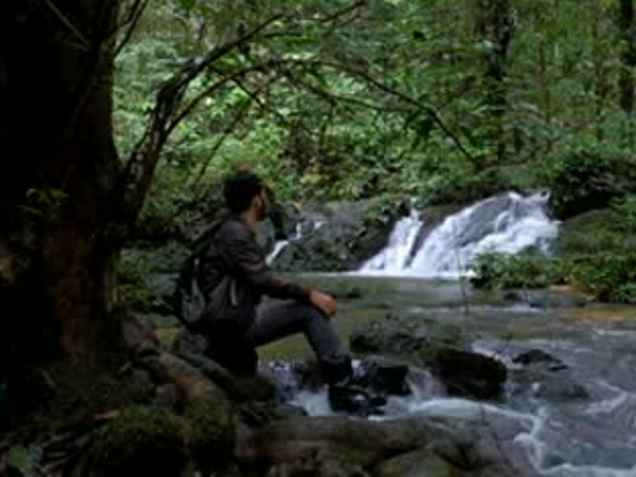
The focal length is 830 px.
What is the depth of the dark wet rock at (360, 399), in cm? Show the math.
Endpoints: (327, 392), (386, 403)
Physical span ≈ 36.4 cm
Span in the image = √((386 − 327)² + (403 − 392)²) = 60 px
Depth = focal length × physical span ÷ span in the image = 830 × 36.4 ÷ 60 = 503.5 cm
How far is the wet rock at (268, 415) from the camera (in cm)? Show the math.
Endpoints: (238, 414), (307, 414)
Physical span ≈ 36.8 cm
Span in the image = 307 − 238 = 69 px
Depth = focal length × physical span ÷ span in the image = 830 × 36.8 ÷ 69 = 442.7 cm
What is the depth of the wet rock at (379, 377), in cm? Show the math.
Endpoints: (355, 377), (410, 388)
Physical span ≈ 38.7 cm
Span in the image = √((410 − 355)² + (388 − 377)²) = 56 px
Depth = focal length × physical span ÷ span in the image = 830 × 38.7 ÷ 56 = 573.6 cm
